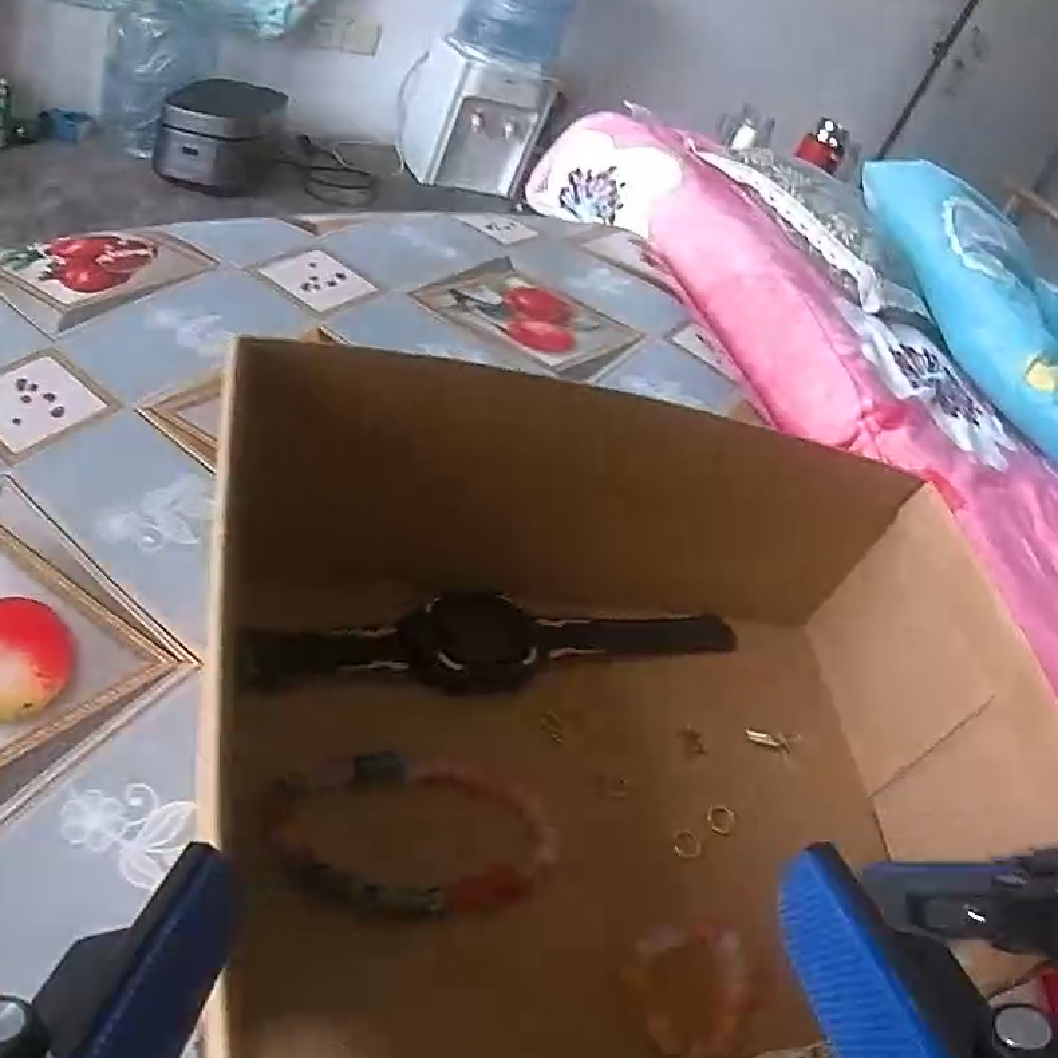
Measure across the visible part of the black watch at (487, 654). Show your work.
Real size ≈ 4.2 cm
Endpoints: (487, 592), (487, 693)
Size in the image = 693 - 592 = 101 px
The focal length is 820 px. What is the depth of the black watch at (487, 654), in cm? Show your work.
Distance from the camera = focal length * real size / size in the image = 820 * 4.2 / 101 = 34.1 cm
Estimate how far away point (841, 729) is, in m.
0.379
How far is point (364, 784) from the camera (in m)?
0.279
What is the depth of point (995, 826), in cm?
29.0
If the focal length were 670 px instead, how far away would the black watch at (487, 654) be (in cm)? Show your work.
Distance from the camera = focal length * real size / size in the image = 670 * 4.2 / 101 = 27.9 cm
